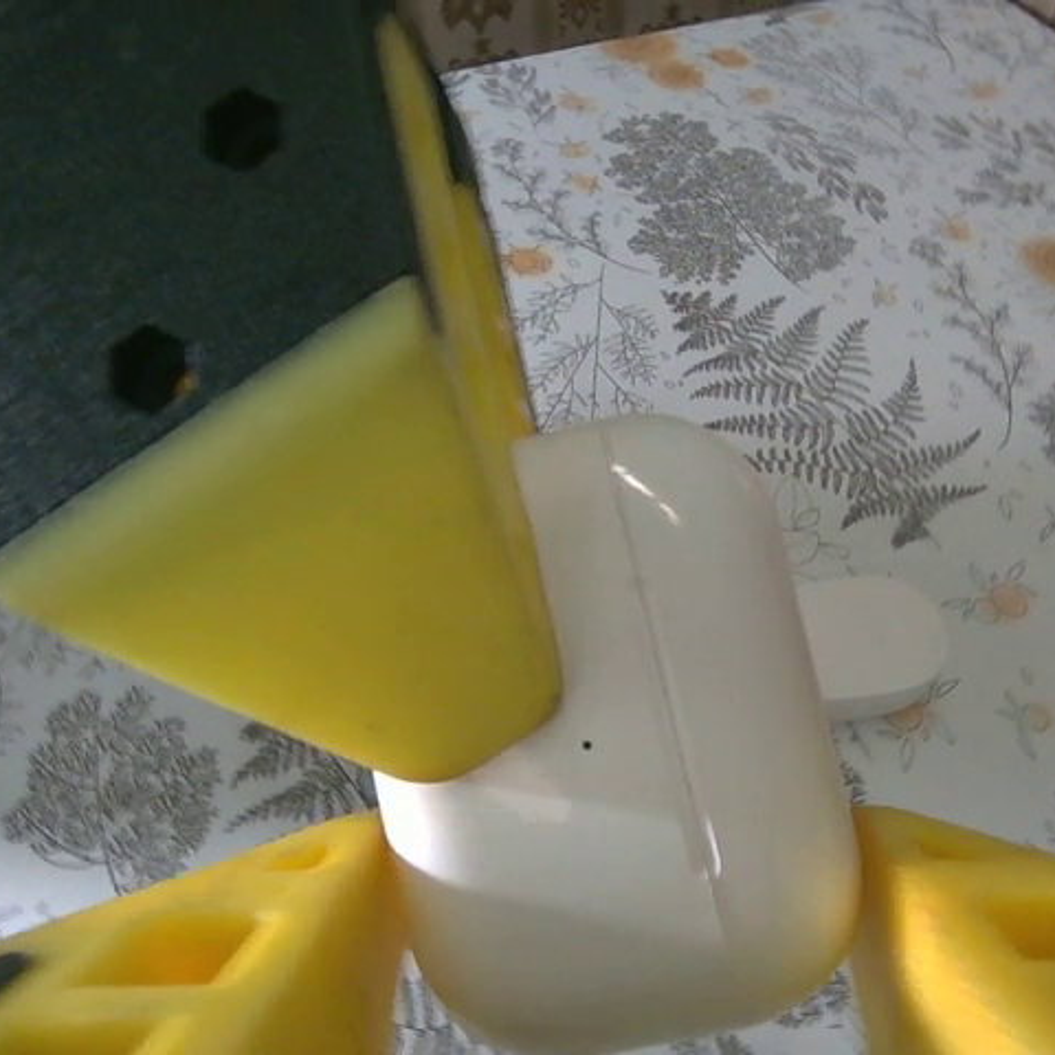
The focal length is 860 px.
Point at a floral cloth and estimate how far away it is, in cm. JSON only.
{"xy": [985, 302], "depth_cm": 38.5}
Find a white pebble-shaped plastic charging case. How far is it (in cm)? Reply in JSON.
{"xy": [638, 880], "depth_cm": 7.3}
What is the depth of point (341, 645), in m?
0.06
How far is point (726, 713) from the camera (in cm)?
7.6
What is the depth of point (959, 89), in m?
0.49
